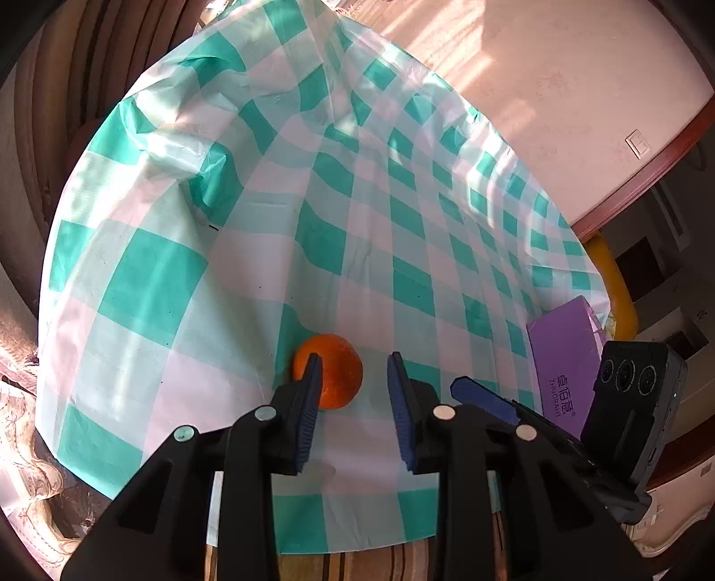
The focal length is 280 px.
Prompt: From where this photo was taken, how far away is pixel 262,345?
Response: About 0.146 m.

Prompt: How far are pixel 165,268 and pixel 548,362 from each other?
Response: About 0.499 m.

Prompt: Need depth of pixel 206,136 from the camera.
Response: About 0.174 m.

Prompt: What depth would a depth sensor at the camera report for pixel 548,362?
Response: About 0.362 m.

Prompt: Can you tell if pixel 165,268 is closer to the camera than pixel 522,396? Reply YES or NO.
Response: YES.

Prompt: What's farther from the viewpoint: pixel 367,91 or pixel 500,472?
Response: Pixel 367,91.

